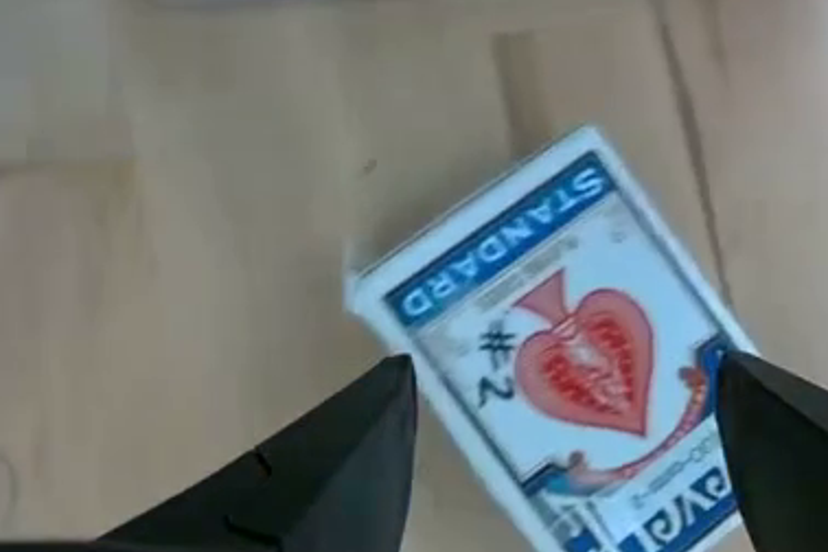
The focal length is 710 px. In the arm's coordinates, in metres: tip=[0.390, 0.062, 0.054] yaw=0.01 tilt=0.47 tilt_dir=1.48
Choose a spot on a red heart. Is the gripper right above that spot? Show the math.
Red heart: pixel (588, 358)
Going straight down, the gripper lands at: (547, 378)
Offset right in the picture ≈ 0.009 m
Offset up in the picture ≈ 0.004 m
Picture right, in the arm's axes = (cos(yaw), sin(yaw)) = (cos(0.01), sin(0.01)) = (1.000, 0.010)
Picture up, in the arm's axes = (-sin(yaw), cos(yaw)) = (-0.010, 1.000)
Move = offset right × picture right + offset up × picture up = 0.009 × (1.000, 0.010) + 0.004 × (-0.010, 1.000) = (0.009, 0.004) m
New position = tip + move = (0.390, 0.062) + (0.009, 0.004) = (0.399, 0.066) m
Distance to move = √(0.009² + 0.004²) = 0.010 m
Lined up (within 0.02 m)? 0.010 < 0.02, so yes
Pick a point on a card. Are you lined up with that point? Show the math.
Card: pixel (553, 312)
Going straight down, the gripper lands at: (547, 378)
Offset right in the picture ≈ 0.001 m
Offset up in the picture ≈ 0.015 m
Picture right, in the arm's axes = (cos(yaw), sin(yaw)) = (cos(0.01), sin(0.01)) = (1.000, 0.010)
Picture up, in the arm's axes = (-sin(yaw), cos(yaw)) = (-0.010, 1.000)
Move = offset right × picture right + offset up × picture up = 0.001 × (1.000, 0.010) + 0.015 × (-0.010, 1.000) = (0.001, 0.015) m
New position = tip + move = (0.390, 0.062) + (0.001, 0.015) = (0.391, 0.077) m
Distance to move = √(0.001² + 0.015²) = 0.015 m
Lined up (within 0.02 m)? 0.015 < 0.02, so yes
